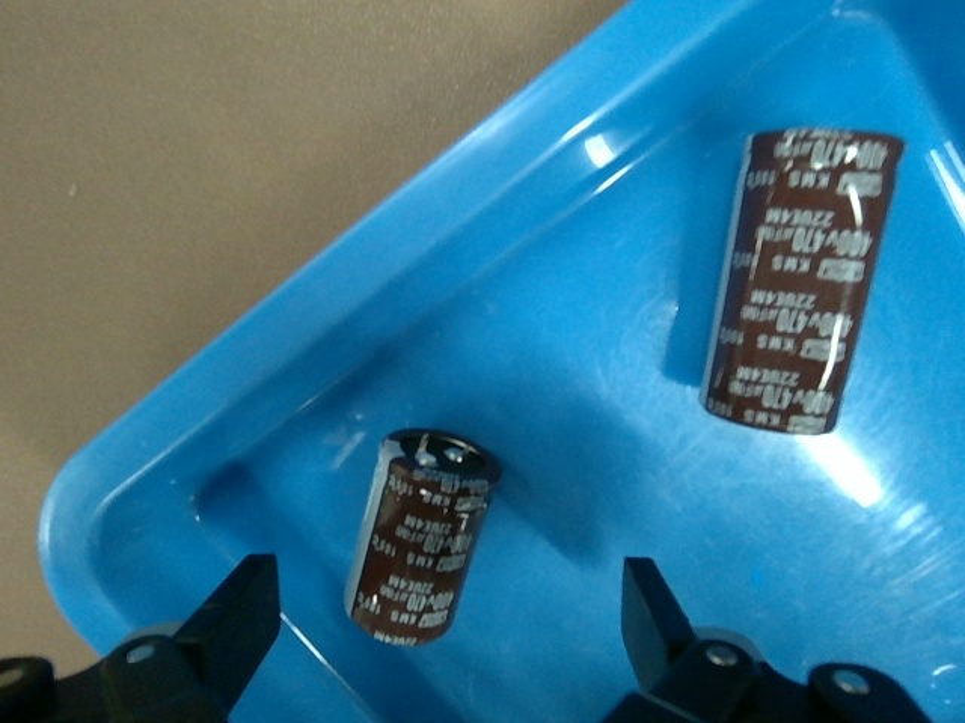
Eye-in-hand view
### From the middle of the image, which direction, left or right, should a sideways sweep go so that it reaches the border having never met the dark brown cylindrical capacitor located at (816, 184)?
left

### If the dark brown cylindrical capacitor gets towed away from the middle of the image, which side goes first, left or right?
right

